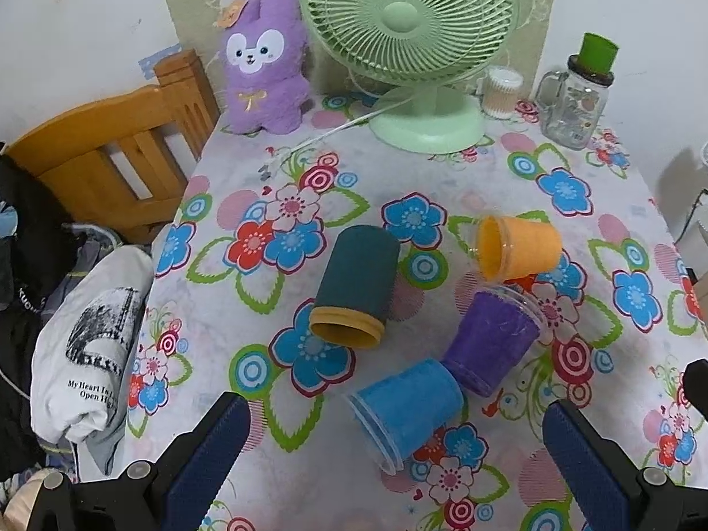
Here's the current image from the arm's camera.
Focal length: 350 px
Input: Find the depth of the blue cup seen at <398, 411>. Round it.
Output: 25 centimeters
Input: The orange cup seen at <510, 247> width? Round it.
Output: 6 centimeters
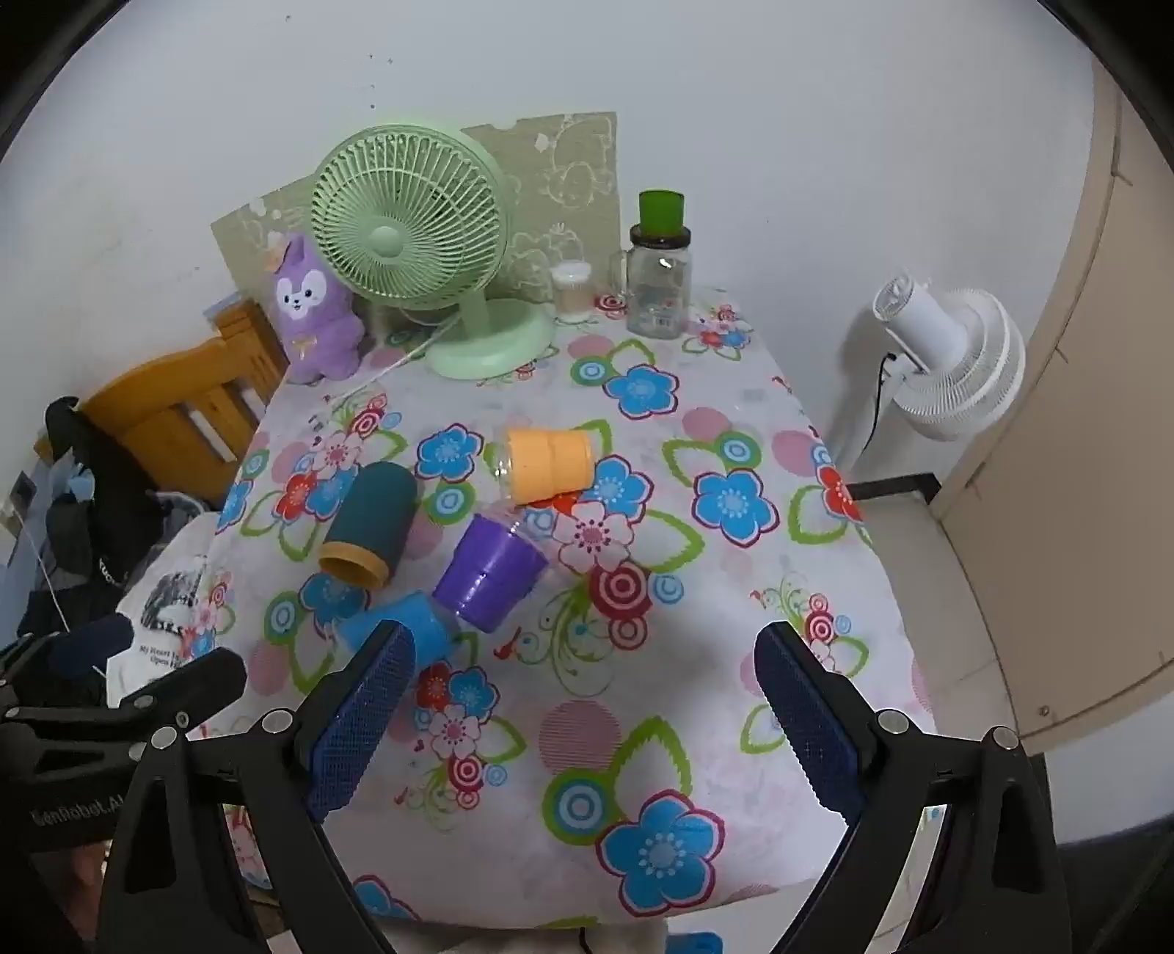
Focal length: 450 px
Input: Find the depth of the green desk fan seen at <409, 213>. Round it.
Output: 31 centimeters
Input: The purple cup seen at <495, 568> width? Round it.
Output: 6 centimeters
